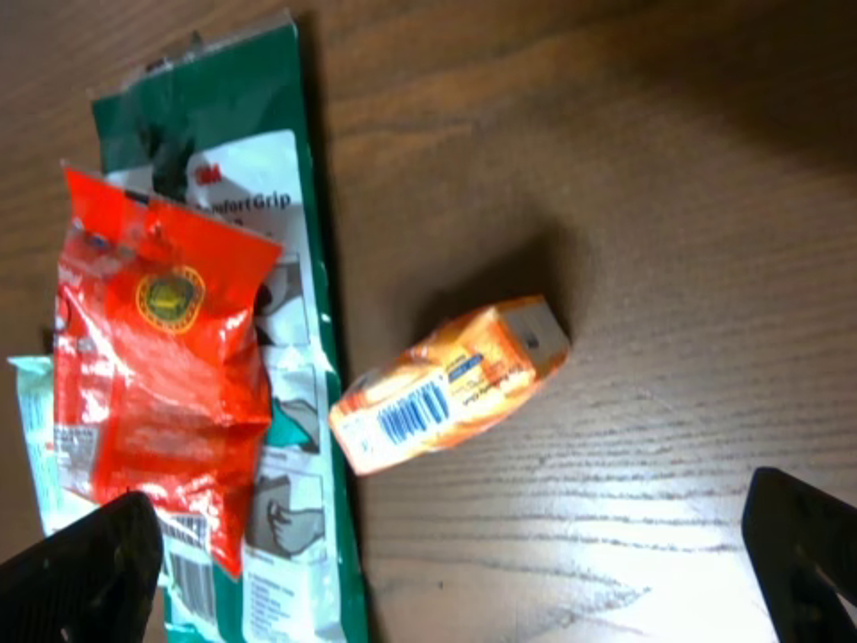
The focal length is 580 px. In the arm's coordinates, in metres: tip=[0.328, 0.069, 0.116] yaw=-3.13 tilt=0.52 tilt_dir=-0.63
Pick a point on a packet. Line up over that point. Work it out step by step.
Packet: pixel (416, 408)
Going straight down, the gripper lands at: (584, 377)
Gap right in the image ~ -0.041 m
Gap up in the image ~ -0.003 m
Image right, in the arm's axes = (cos(yaw), sin(yaw)) = (cos(-3.13), sin(-3.13)) = (-1.000, -0.012)
Image up, in the arm's axes = (-sin(yaw), cos(yaw)) = (0.012, -1.000)
Move = gap right * image right + gap up * image up = -0.041 * (-1.000, -0.012) + (-0.003) * (0.012, -1.000) = (0.041, 0.003) m
Goal = tip + move = (0.328, 0.069) + (0.041, 0.003) = (0.369, 0.072) m
Distance to move = sqrt(0.041**2 + 0.003**2) = 0.041 m
Already lined up (within 0.02 m)? 0.041 >= 0.02, so no
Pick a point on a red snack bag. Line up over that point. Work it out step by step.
Red snack bag: pixel (163, 408)
Going straight down, the gripper lands at: (584, 377)
Gap right in the image ~ -0.161 m
Gap up in the image ~ -0.020 m
Image right, in the arm's axes = (cos(yaw), sin(yaw)) = (cos(-3.13), sin(-3.13)) = (-1.000, -0.012)
Image up, in the arm's axes = (-sin(yaw), cos(yaw)) = (0.012, -1.000)
Move = gap right * image right + gap up * image up = -0.161 * (-1.000, -0.012) + (-0.020) * (0.012, -1.000) = (0.161, 0.022) m
Goal = tip + move = (0.328, 0.069) + (0.161, 0.022) = (0.489, 0.091) m
Distance to move = sqrt(0.161**2 + 0.022**2) = 0.162 m
Already lined up (within 0.02 m)? 0.162 >= 0.02, so no
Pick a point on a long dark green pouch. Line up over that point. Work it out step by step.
Long dark green pouch: pixel (202, 125)
Going straight down, the gripper lands at: (584, 377)
Gap right in the image ~ -0.167 m
Gap up in the image ~ 0.099 m
Image right, in the arm's axes = (cos(yaw), sin(yaw)) = (cos(-3.13), sin(-3.13)) = (-1.000, -0.012)
Image up, in the arm's axes = (-sin(yaw), cos(yaw)) = (0.012, -1.000)
Move = gap right * image right + gap up * image up = -0.167 * (-1.000, -0.012) + 0.099 * (0.012, -1.000) = (0.168, -0.097) m
Goal = tip + move = (0.328, 0.069) + (0.168, -0.097) = (0.496, -0.028) m
Distance to move = sqrt(0.168**2 + (-0.097)**2) = 0.194 m
Already lined up (within 0.02 m)? 0.194 >= 0.02, so no
